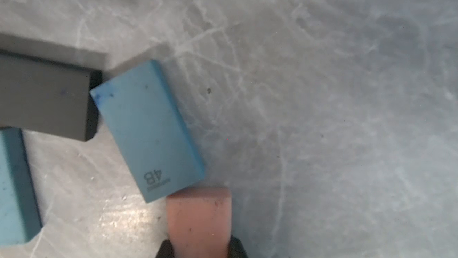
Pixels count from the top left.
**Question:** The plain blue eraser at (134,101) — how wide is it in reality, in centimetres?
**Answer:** 2.5 centimetres

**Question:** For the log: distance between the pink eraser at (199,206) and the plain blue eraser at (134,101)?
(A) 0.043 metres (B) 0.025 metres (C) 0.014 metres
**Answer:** (A) 0.043 metres

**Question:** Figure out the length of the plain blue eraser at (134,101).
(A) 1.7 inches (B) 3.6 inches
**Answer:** (A) 1.7 inches

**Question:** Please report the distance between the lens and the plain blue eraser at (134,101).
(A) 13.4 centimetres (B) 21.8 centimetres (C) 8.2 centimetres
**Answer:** (C) 8.2 centimetres

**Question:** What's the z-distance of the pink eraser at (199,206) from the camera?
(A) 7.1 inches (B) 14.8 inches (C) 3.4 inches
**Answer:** (C) 3.4 inches

